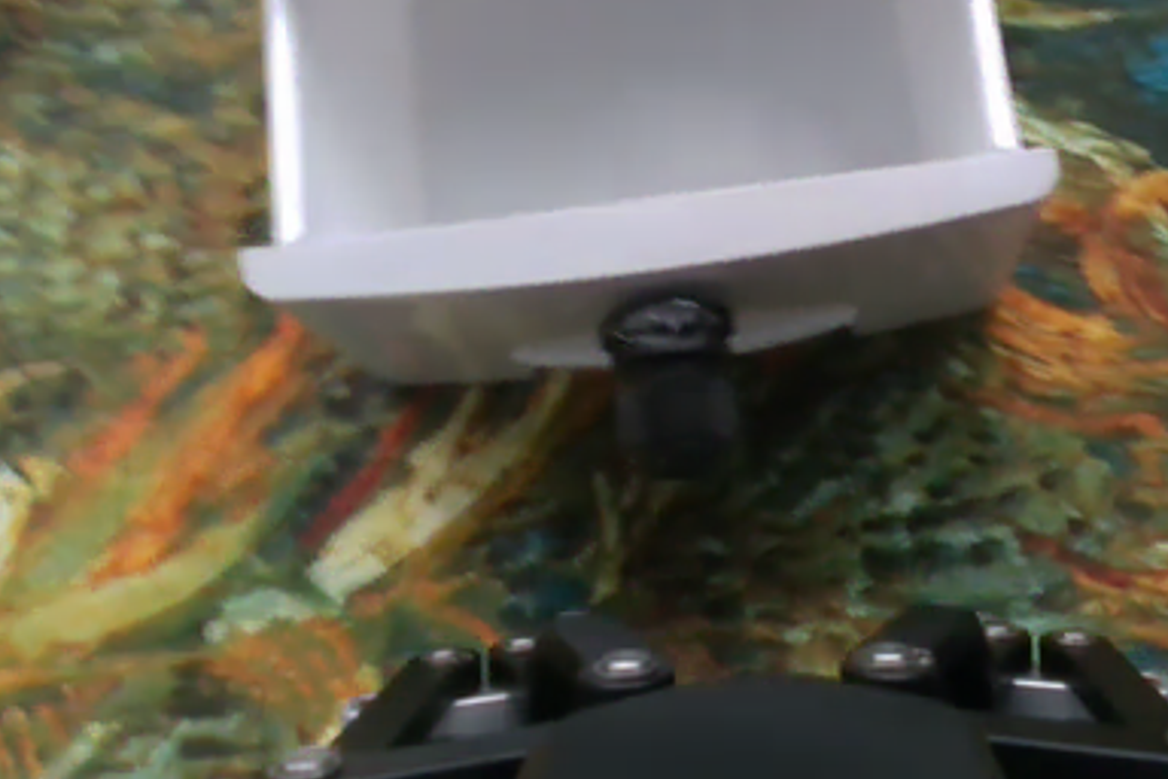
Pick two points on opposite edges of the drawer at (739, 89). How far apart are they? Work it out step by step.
True size: about 15.8 cm
Edge pixels: (269, 89), (1008, 89)
Apparent size = 1008 - 269 = 739 px
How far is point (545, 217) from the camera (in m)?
0.284
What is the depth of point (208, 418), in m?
0.362
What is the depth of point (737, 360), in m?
0.366
